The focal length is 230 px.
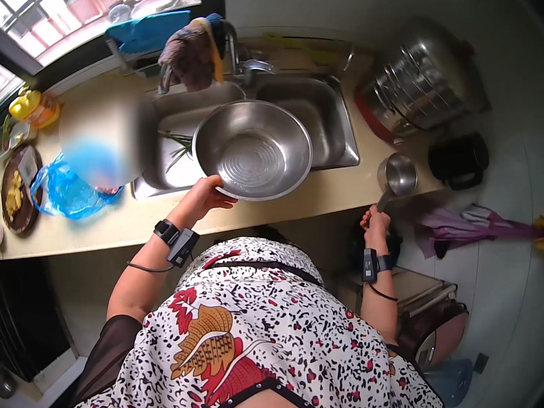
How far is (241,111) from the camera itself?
0.481m

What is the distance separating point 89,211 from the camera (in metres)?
0.519

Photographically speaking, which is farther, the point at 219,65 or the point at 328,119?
the point at 328,119

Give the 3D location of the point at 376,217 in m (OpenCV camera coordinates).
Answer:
(0.262, 0.033, 0.517)

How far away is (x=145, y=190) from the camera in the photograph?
597 mm

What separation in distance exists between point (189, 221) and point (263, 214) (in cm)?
24.7

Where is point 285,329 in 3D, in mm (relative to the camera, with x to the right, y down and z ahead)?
(16, 133, 210)

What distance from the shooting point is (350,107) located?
67.3cm

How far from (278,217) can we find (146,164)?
476 millimetres

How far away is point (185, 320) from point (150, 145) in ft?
2.172

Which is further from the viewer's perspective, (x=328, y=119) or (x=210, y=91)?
(x=328, y=119)

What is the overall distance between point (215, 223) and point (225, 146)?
0.696 feet

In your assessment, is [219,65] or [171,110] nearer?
[219,65]

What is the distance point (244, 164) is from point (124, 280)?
393mm

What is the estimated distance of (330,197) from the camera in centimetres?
64.6

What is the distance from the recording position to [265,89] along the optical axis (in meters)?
0.686

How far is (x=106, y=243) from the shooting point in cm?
53.2

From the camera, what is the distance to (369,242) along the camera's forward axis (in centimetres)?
50.2

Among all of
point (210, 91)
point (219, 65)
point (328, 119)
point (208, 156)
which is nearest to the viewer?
point (219, 65)

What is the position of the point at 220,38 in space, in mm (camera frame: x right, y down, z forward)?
(-96, -331, 349)

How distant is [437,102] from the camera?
0.405 meters

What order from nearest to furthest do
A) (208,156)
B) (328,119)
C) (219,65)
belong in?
1. (219,65)
2. (208,156)
3. (328,119)

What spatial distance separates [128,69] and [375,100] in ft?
2.655
